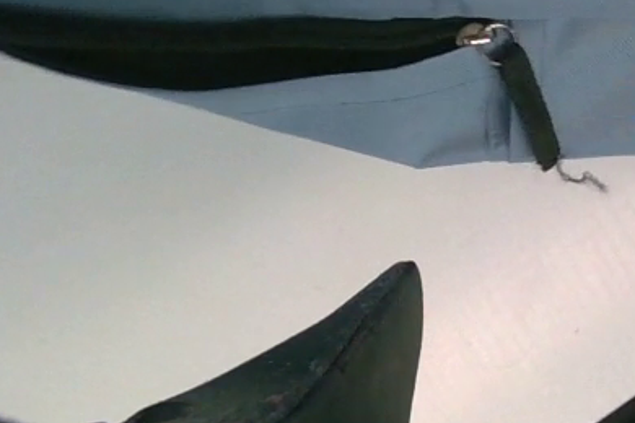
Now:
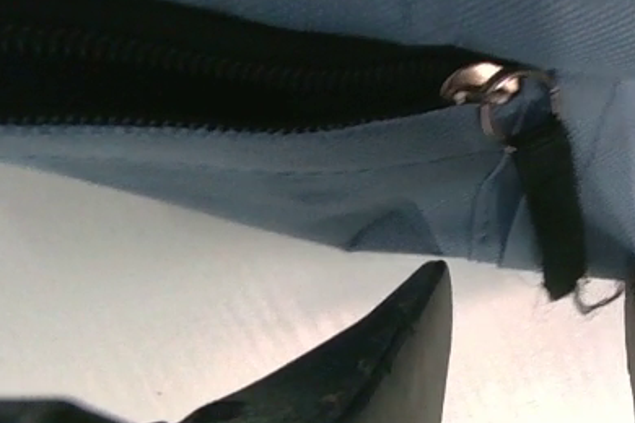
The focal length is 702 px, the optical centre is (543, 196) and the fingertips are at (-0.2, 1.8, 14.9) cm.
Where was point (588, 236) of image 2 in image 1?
[557, 129]
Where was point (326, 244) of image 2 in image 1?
[406, 164]
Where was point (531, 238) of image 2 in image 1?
[524, 137]
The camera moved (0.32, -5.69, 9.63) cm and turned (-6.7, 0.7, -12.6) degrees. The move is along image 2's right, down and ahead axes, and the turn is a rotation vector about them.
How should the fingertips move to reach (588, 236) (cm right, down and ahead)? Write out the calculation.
In image 1: (557, 129)
Lens distortion: small
Without the rotation = (557, 129) rotated by (6.7, -0.7, 12.6) degrees = (572, 49)
Disparity in y = 49 − 236 = -187 px
Pixels from centre = 49 − 196 = -147 px
Depth = (focal length × move down − pixels from centre × move ahead) ÷ disparity = (702 × (-5.69) − (-147) × 9.63) ÷ (-187) = (-3994.38 − (-1415.61)) ÷ (-187) = -2578.77 ÷ (-187) = 13.8 cm
Right of the camera = (x − centre x) × depth ÷ focal length = (588 − 543) × 13.8 ÷ 702 = 0.9 cm
Down from the camera = (y − centre y) × depth ÷ focal length = (236 − 196) × 13.8 ÷ 702 = 0.8 cm
From the fingertips = (right, down, depth) − fingertips = (0.9, 0.8, 13.8) − (-0.2, 1.8, 14.9) = (1.1, -1.0, -1.1) cm
Between the fingers? maybe
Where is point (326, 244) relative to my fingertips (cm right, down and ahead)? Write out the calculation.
In image 1: (406, 164)
Lens distortion: small
Without the rotation = (406, 164) rotated by (6.7, -0.7, 12.6) degrees = (415, 51)
Disparity in y = 51 − 244 = -193 px
Pixels from centre = 51 − 196 = -145 px
Depth = (focal length × move down − pixels from centre × move ahead) ÷ disparity = (702 × (-5.69) − (-145) × 9.63) ÷ (-193) = (-3994.38 − (-1396.35)) ÷ (-193) = -2598.03 ÷ (-193) = 13.5 cm
Right of the camera = (x − centre x) × depth ÷ focal length = (326 − 543) × 13.5 ÷ 702 = -4.2 cm
Down from the camera = (y − centre y) × depth ÷ focal length = (244 − 196) × 13.5 ÷ 702 = 0.9 cm
From the fingertips = (right, down, depth) − fingertips = (-4.2, 0.9, 13.5) − (-0.2, 1.8, 14.9) = (-4.0, -0.9, -1.4) cm
Between the fingers? maybe
